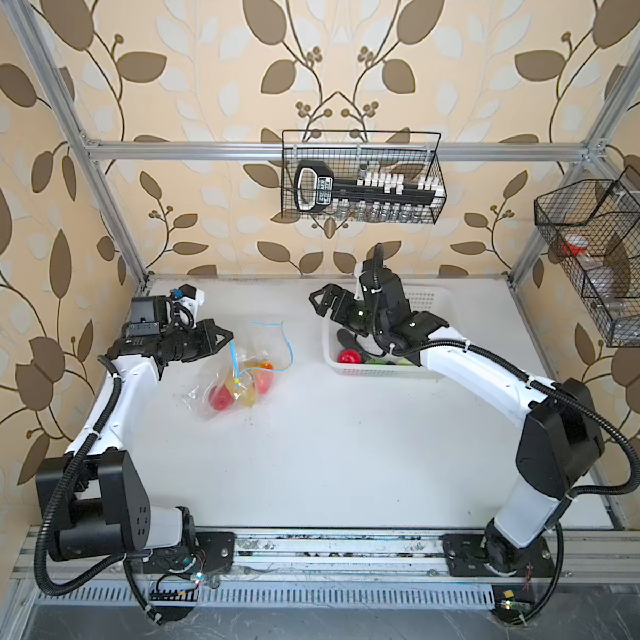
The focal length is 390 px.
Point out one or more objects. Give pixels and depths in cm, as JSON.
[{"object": "red toy tomato", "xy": [349, 356], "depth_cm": 96.6}, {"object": "aluminium base rail", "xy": [616, 568], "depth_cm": 74.2}, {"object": "red capped clear bottle", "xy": [575, 245], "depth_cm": 82.1}]
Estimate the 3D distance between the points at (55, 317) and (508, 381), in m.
0.888
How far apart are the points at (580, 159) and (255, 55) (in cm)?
77.9
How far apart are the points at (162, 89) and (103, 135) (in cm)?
19.7
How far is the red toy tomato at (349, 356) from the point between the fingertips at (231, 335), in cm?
30.2
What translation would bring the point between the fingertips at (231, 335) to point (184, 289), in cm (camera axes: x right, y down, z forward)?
-8.0, -9.3, -6.7
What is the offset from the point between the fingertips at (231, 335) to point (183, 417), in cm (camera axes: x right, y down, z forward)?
-12.6, 19.3, 7.6
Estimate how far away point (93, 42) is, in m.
0.786
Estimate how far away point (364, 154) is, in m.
0.923
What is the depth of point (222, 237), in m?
1.143
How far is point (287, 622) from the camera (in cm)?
68.9
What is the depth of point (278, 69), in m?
0.812
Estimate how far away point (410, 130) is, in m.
0.908
